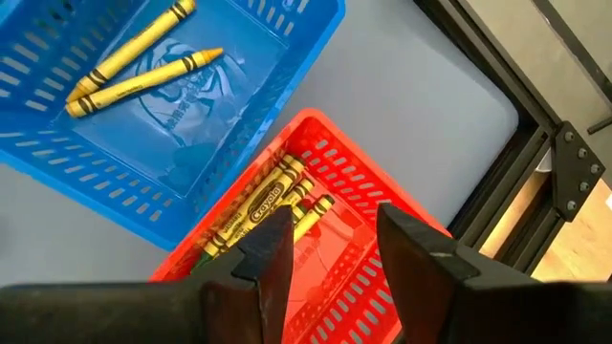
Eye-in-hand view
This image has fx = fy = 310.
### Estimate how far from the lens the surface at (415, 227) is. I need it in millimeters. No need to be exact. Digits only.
84

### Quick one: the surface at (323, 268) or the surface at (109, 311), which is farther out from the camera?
surface at (323, 268)

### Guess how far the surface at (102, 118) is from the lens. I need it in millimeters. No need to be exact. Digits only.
177

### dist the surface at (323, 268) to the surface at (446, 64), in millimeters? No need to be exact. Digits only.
180

